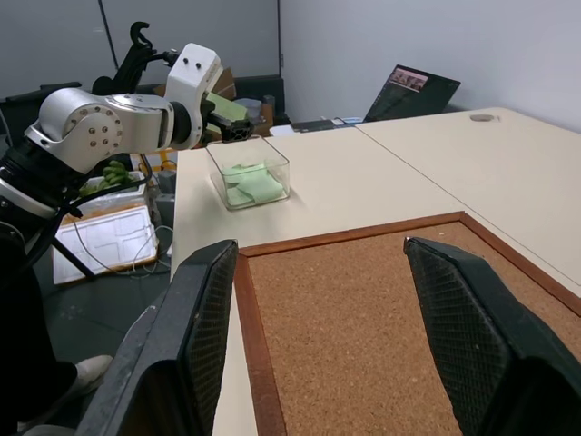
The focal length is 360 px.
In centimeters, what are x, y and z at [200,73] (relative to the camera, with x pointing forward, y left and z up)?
(40.8, 9.9, 16.8)

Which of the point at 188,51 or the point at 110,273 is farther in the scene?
the point at 110,273

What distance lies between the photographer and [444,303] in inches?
3.15

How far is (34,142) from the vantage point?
0.305 meters

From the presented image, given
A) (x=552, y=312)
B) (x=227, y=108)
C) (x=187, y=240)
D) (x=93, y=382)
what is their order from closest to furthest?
(x=552, y=312) < (x=187, y=240) < (x=227, y=108) < (x=93, y=382)

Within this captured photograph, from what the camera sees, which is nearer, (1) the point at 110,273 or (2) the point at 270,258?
(2) the point at 270,258

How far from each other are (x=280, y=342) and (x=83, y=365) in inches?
40.24

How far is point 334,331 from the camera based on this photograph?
0.953ft

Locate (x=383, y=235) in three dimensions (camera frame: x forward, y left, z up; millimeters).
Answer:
(407, -111, -19)

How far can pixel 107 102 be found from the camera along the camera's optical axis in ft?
1.089

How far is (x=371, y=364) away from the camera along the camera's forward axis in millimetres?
262

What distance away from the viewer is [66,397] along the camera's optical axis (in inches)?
38.60

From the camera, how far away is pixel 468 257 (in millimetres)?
79

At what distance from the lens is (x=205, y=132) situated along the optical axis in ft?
1.612

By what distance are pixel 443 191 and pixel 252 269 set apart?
1.061 feet

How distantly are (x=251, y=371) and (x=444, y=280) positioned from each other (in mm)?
215

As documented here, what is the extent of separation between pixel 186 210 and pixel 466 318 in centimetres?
47.0

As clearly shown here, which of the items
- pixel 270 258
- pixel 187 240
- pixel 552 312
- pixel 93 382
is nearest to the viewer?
pixel 552 312

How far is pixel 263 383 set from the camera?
0.827ft

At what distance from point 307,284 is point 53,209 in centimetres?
24.9

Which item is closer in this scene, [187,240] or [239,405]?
[239,405]

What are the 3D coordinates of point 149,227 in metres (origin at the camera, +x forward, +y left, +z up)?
(1.535, 0.590, -0.037)

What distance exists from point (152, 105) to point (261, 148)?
0.200 m
